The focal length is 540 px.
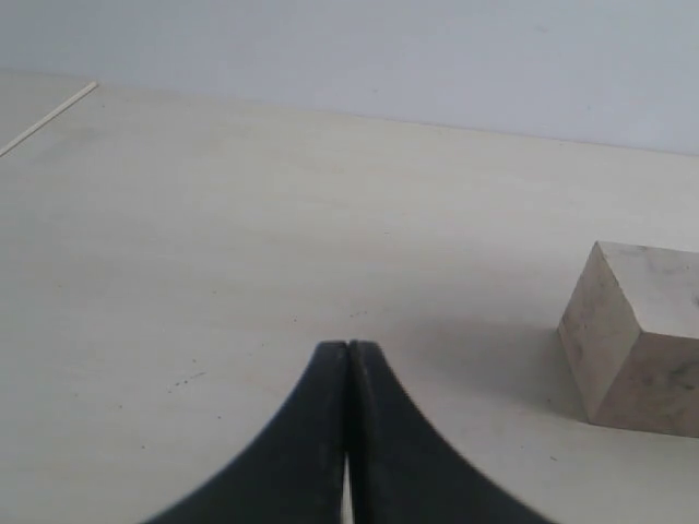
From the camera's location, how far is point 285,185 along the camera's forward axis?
20.39 inches

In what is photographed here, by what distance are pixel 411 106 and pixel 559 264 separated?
11.63 inches

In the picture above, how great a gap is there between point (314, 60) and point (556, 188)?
312 mm

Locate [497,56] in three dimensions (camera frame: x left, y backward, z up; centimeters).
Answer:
(-16.9, -61.0, 20.5)

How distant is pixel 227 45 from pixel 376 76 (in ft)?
0.596

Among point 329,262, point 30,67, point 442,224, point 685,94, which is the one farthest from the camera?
point 30,67

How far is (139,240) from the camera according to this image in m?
0.430

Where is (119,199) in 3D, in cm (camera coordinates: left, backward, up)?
(20.0, -47.6, 3.4)

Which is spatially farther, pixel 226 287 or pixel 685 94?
pixel 685 94

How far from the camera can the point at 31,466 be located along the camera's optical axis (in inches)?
10.78

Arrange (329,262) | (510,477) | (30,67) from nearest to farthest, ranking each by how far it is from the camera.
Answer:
1. (510,477)
2. (329,262)
3. (30,67)

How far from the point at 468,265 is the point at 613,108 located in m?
0.333

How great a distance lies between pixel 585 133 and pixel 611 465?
454mm

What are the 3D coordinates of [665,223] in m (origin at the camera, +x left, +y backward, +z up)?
(-0.298, -0.510, 0.014)

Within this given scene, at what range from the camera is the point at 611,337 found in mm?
298

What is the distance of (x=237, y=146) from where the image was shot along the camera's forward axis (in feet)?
1.890

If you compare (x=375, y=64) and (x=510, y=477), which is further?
(x=375, y=64)

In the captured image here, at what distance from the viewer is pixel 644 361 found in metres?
0.282

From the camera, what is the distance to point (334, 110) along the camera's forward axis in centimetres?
67.0

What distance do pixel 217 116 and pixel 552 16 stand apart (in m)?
0.387

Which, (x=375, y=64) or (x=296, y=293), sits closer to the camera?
(x=296, y=293)

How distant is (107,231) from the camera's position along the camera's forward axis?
437 millimetres

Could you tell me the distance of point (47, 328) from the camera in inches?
13.78
